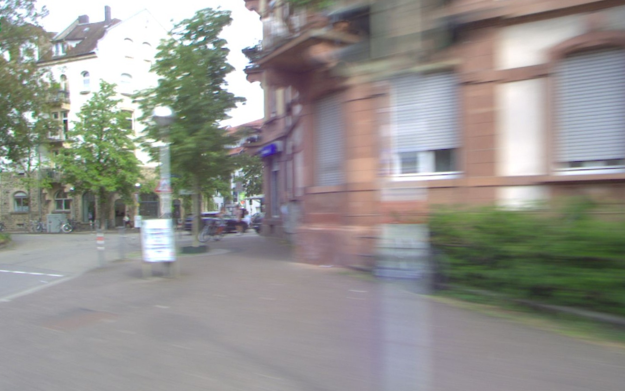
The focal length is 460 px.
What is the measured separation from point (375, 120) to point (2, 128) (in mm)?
20291

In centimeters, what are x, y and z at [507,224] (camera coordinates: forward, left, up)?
(577, -251, -36)

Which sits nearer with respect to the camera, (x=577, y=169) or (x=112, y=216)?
(x=577, y=169)

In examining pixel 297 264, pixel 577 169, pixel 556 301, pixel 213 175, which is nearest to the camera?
pixel 556 301

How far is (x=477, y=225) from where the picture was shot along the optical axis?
6720mm

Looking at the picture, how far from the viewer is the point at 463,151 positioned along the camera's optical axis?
27.9ft

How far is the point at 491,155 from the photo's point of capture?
8.24 m

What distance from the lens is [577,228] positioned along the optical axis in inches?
206

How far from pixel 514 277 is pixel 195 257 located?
9672mm

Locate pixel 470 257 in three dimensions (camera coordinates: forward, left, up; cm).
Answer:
(664, -234, -88)

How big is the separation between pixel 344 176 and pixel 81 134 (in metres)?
41.3

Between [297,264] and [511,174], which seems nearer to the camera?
[511,174]

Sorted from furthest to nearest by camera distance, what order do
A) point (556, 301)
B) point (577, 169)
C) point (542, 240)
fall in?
point (577, 169)
point (542, 240)
point (556, 301)

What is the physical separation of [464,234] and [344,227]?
3314 mm

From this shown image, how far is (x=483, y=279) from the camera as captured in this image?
20.5 ft

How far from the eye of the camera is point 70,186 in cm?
4379

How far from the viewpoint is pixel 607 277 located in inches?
183

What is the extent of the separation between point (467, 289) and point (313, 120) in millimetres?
5844

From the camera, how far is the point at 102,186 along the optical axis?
124ft

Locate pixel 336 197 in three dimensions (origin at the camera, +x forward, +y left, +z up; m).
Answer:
(10.07, -0.53, -0.04)

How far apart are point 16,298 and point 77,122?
33284 mm

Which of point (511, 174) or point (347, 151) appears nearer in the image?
point (511, 174)

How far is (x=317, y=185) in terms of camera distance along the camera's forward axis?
430 inches
